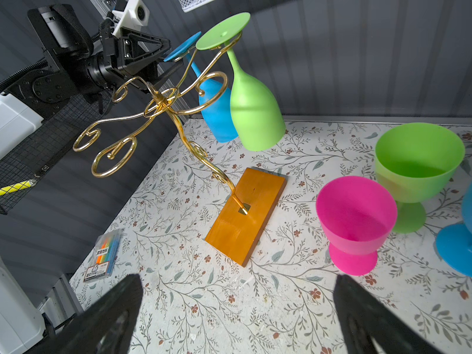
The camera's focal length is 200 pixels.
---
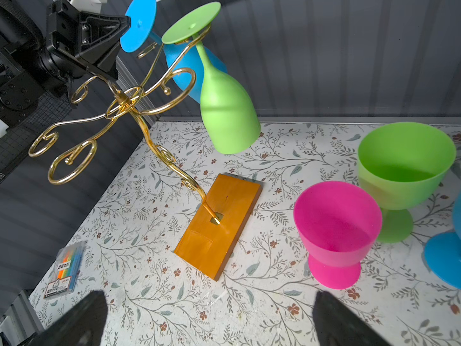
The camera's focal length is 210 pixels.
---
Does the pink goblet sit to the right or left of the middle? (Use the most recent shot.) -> Right
